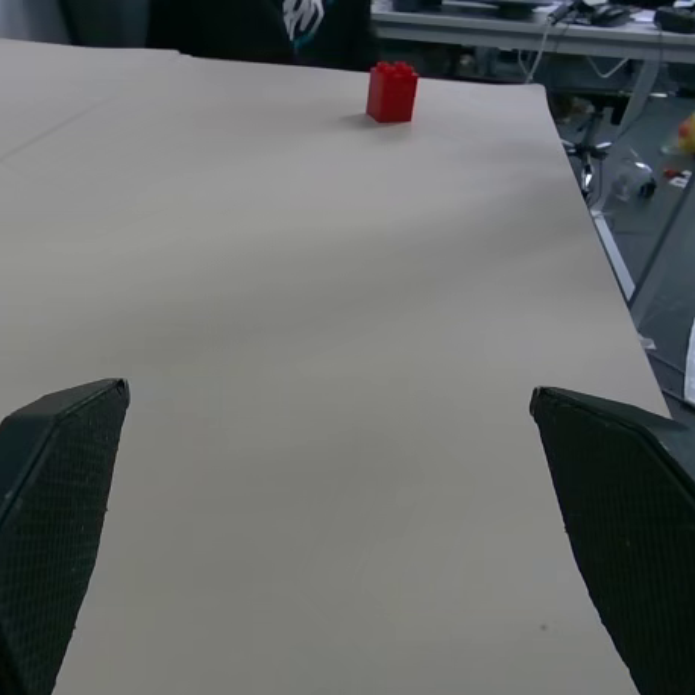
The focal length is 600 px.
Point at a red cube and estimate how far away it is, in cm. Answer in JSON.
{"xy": [392, 87], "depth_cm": 52.6}
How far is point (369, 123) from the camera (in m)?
0.541
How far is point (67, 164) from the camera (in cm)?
44.2
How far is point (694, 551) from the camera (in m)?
0.063
